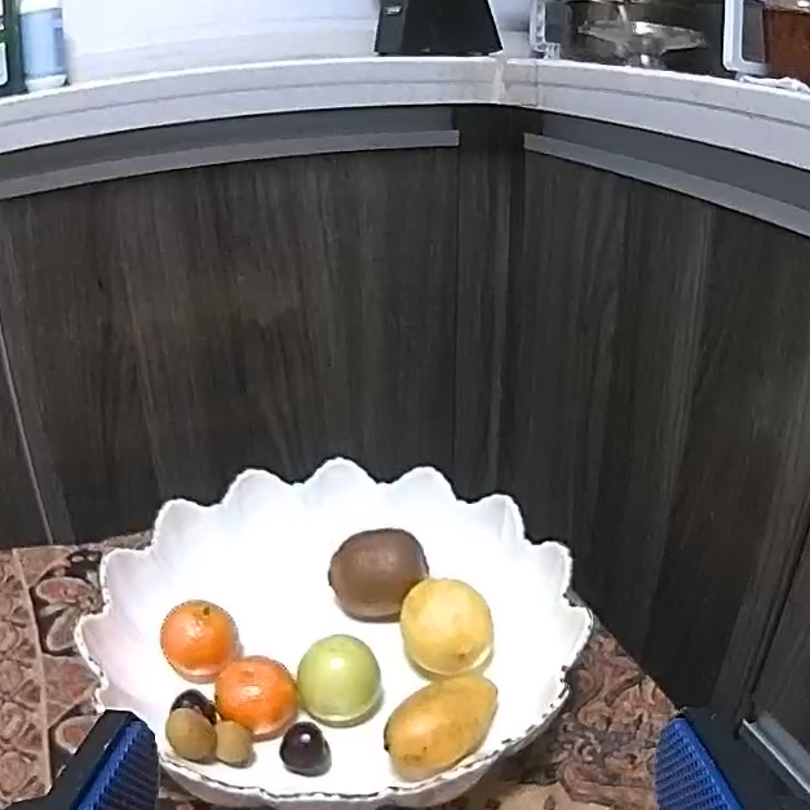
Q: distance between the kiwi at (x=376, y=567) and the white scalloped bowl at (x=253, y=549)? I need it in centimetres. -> 9.4
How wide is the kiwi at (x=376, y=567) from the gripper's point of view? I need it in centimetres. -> 6.2
